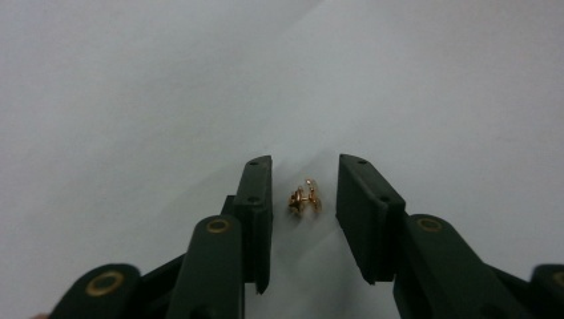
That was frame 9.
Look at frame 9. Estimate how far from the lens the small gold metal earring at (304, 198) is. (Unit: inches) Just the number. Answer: 4.4
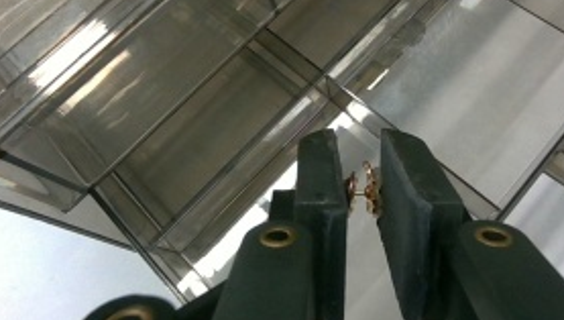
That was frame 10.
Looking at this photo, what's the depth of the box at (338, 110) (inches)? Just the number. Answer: 7.5
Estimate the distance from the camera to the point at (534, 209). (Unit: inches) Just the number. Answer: 6.2
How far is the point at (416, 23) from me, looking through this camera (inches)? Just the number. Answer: 7.8
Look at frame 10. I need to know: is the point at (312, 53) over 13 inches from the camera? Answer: no
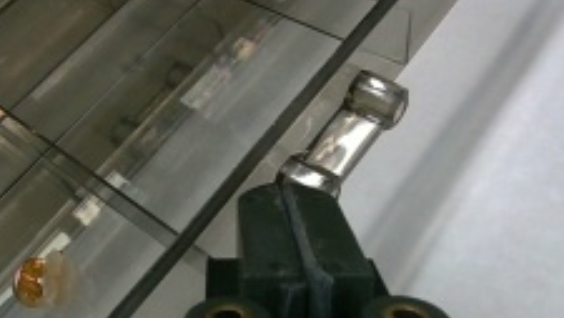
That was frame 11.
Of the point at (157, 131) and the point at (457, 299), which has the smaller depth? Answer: point at (457, 299)
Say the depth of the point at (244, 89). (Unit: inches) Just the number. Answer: 7.6
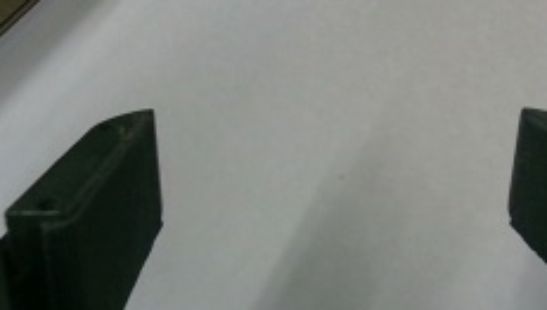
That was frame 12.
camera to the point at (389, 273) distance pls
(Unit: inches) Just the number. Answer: 6.0
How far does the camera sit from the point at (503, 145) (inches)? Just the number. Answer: 6.5
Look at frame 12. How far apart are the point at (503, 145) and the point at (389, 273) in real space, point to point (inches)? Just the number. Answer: 2.2
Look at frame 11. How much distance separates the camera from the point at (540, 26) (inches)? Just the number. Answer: 7.5
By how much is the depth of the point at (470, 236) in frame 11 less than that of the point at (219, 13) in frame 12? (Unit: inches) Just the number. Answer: 2.0
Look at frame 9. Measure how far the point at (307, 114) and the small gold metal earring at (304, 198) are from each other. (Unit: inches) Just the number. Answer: 1.4
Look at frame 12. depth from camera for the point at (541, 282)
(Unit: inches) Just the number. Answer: 5.7
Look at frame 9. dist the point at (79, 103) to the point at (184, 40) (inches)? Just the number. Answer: 2.1
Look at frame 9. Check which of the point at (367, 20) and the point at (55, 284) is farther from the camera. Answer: point at (367, 20)
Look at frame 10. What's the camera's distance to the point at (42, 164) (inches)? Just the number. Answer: 4.2
